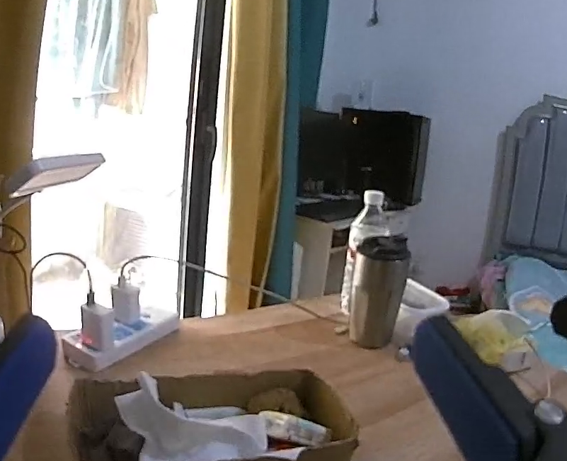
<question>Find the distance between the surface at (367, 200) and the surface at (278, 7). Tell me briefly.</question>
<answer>0.78 m or so.</answer>
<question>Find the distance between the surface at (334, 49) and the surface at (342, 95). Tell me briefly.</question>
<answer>0.27 m or so.</answer>
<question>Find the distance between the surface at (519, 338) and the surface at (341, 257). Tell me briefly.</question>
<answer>1.10 m or so.</answer>
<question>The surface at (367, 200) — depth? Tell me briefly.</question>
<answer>It's about 0.74 m away.</answer>
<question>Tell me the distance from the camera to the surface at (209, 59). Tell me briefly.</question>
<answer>Around 1.37 m.</answer>
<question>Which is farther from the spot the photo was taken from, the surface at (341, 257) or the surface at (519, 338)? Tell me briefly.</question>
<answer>The surface at (341, 257) is further away.</answer>
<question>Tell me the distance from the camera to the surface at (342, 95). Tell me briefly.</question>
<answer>The camera is 2.34 m from the surface at (342, 95).</answer>
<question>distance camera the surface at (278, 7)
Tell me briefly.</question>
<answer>The camera is 1.19 m from the surface at (278, 7).</answer>
